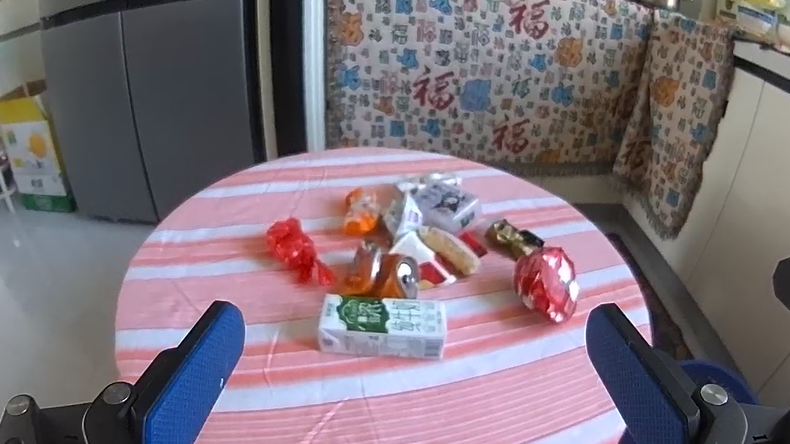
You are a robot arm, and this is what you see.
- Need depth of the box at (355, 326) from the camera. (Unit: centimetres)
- Looks like 35.6 centimetres.
